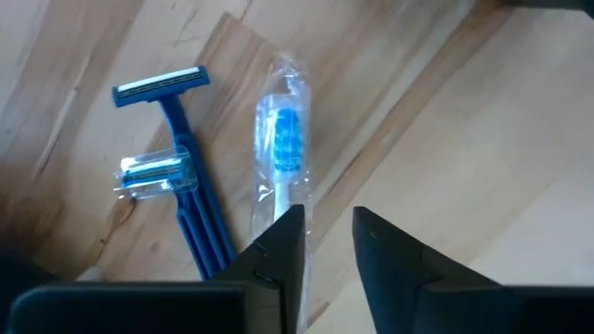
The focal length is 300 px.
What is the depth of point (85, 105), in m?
0.15
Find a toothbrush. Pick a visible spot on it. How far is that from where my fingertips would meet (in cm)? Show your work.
Where the fingertips would meet: at (326, 222), depth ≈ 11.0 cm
Toothbrush: at (288, 142), depth ≈ 12.9 cm
Ahead = object depth - fingertip depth = 12.9 - 11.0 = 1.9 cm
Right of the fingertips ≈ -1.5 cm
Down from the fingertips ≈ -3.1 cm
Total distance = √(ahead² + right² + down²) = √(1.9² + (-1.5)² + (-3.1)²) = 3.9 cm
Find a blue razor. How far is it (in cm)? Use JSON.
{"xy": [202, 226], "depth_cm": 15.8}
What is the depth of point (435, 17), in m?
0.13
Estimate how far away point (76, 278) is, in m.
0.17
